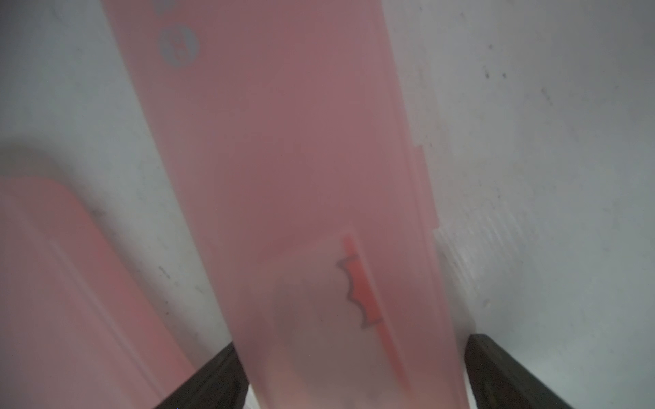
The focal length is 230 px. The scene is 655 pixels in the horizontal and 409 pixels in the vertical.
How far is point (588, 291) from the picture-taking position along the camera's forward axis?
3.48 inches

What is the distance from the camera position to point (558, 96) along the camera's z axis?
3.00 inches

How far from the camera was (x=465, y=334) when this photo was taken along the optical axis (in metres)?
0.09

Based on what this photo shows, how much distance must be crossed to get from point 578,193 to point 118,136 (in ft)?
0.54

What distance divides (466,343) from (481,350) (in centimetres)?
1.1

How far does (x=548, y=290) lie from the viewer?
88 mm

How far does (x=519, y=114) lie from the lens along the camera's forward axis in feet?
0.25

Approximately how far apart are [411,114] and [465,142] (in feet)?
0.07

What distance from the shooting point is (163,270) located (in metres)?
0.09

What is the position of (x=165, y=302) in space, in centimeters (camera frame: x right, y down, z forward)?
(-6.7, 3.4, 8.9)

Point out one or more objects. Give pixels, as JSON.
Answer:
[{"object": "pink pencil case", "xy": [283, 159]}]

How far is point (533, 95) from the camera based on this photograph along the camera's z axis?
0.08 meters

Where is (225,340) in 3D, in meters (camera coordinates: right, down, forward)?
(-0.044, 0.049, 0.092)

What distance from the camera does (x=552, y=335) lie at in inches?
3.61

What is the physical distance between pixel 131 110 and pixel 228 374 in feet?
0.30
